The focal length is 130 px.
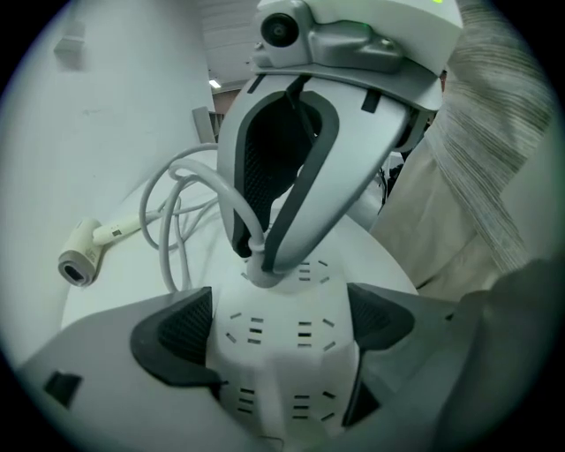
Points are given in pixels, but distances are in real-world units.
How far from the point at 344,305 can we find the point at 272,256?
4.5 centimetres

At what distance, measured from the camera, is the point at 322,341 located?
4.3 cm

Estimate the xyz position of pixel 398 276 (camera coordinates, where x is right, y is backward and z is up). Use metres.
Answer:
(0.120, -0.106, -0.053)

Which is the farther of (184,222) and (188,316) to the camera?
(184,222)

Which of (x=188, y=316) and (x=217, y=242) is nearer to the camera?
(x=188, y=316)

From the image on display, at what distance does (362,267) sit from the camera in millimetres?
119

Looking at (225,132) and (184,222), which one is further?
(184,222)

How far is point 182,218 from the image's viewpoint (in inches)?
7.33

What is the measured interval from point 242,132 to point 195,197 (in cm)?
21.4

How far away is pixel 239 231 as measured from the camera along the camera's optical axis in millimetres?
81

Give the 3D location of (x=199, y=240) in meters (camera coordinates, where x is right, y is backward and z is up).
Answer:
(-0.105, -0.154, -0.020)

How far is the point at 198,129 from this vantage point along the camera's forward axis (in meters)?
0.851

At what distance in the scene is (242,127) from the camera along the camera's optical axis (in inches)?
3.11

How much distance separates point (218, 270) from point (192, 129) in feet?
3.913

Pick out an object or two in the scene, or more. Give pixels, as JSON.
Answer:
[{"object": "white oblong plastic power strip", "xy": [275, 388]}]

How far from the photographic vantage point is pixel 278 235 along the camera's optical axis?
66 mm

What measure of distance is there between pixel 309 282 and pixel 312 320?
1.9cm

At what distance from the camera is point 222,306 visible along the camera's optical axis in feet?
0.183
